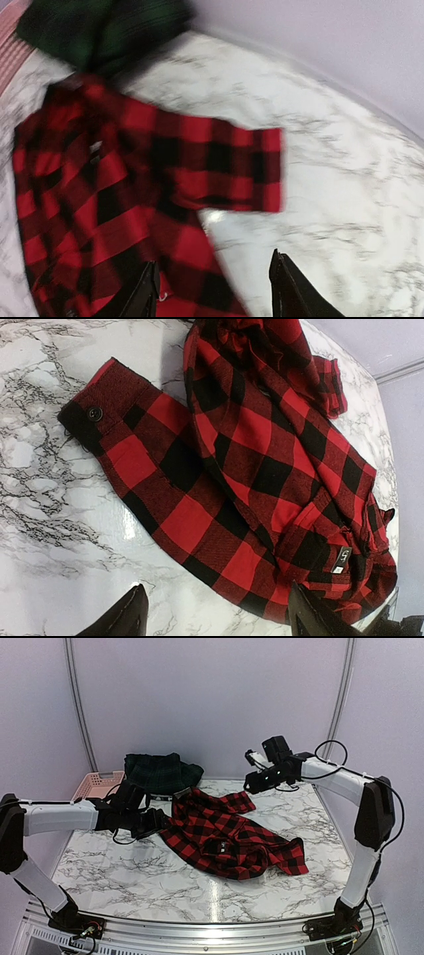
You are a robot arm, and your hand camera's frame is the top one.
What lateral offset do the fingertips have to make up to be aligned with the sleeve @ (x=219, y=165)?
Right: 1.4 cm
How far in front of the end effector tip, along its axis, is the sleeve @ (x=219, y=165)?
Around 17.3 cm
